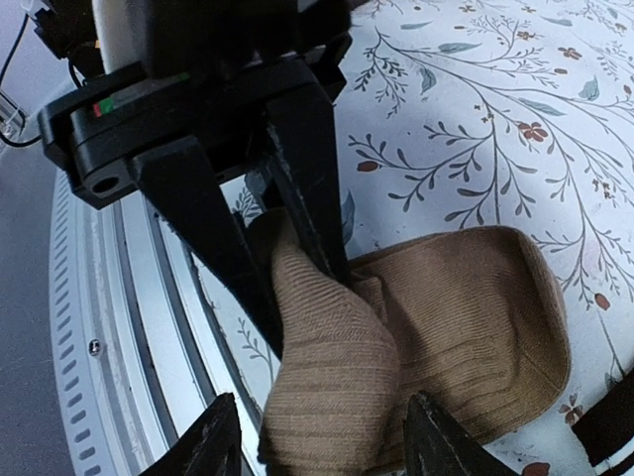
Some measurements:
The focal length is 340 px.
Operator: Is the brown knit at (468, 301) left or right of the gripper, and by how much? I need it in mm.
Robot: right 51 millimetres
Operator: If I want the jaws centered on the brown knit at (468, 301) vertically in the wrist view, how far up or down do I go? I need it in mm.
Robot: up 20 millimetres
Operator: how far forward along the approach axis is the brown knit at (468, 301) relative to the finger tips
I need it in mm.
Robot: 26 millimetres
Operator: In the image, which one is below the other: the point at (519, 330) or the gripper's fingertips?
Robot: the gripper's fingertips
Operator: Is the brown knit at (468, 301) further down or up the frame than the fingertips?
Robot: up
